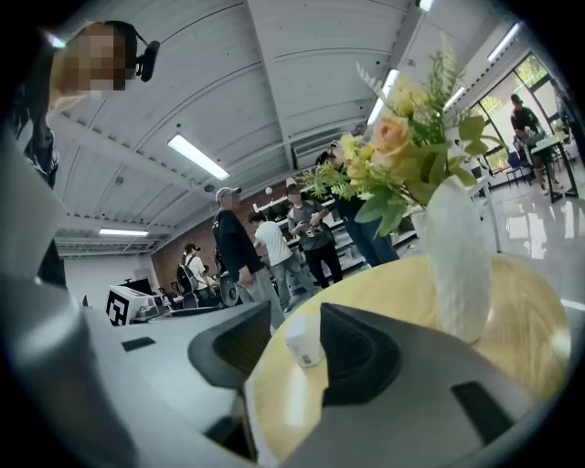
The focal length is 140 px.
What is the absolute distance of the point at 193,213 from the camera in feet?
11.482

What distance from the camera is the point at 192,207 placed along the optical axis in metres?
3.233

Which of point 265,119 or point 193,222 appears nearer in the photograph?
point 265,119

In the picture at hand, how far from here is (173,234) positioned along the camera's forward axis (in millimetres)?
3556

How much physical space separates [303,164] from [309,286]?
2688mm

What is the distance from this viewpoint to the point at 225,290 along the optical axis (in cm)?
184.0

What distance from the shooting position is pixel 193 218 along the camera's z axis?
3.506 meters

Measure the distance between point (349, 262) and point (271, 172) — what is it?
281.0cm

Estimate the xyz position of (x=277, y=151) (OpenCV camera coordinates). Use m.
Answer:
(-0.372, -1.804, 2.703)

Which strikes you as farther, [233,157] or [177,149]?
[233,157]

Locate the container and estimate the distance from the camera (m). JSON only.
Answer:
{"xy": [303, 342], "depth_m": 0.188}

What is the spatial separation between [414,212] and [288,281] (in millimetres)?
2272

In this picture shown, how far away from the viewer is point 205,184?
2399 millimetres

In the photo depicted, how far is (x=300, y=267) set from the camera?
2219mm

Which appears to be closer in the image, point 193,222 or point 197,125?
point 197,125

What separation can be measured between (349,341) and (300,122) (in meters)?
2.954

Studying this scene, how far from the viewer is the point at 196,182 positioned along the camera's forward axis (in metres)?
2.445

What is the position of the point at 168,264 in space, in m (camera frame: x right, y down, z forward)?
(-4.126, 0.984, 3.533)
